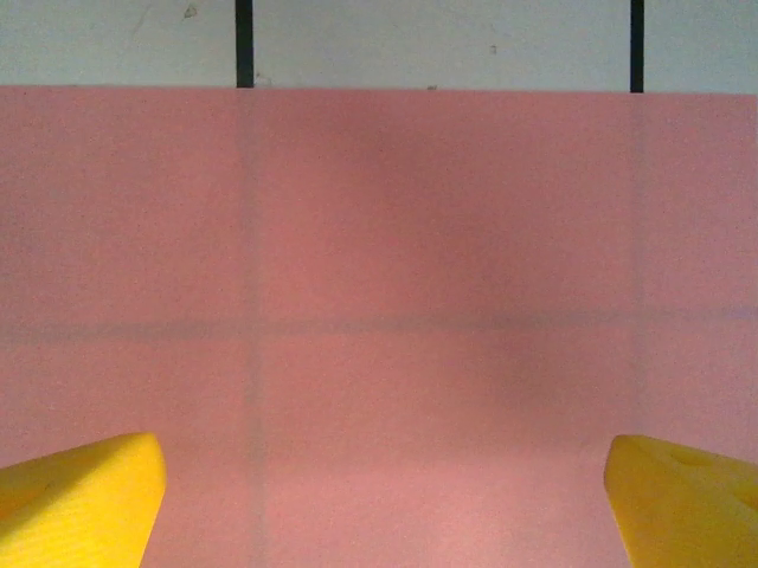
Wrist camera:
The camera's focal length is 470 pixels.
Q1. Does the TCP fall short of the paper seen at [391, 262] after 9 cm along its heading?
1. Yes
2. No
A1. 2. No

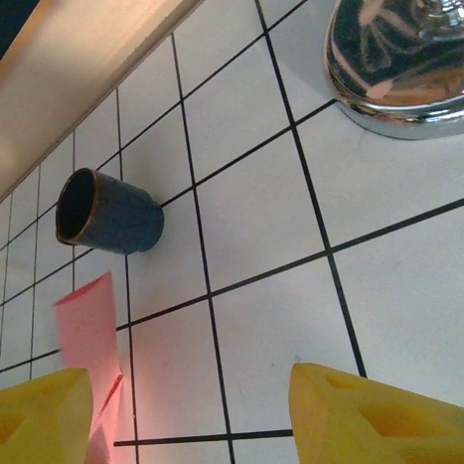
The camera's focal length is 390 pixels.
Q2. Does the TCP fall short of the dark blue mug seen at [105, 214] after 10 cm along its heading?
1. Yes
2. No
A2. 1. Yes

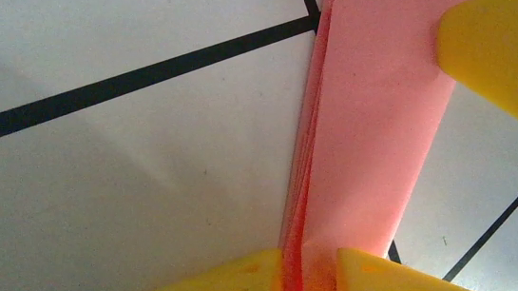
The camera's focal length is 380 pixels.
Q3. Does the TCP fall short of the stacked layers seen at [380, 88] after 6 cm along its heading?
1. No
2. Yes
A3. 1. No

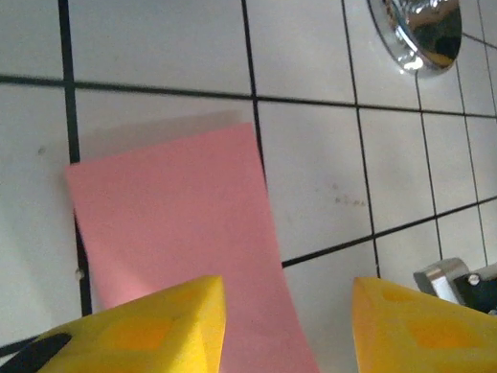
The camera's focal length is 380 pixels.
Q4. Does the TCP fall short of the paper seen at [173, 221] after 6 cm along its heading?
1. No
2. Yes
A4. 2. Yes

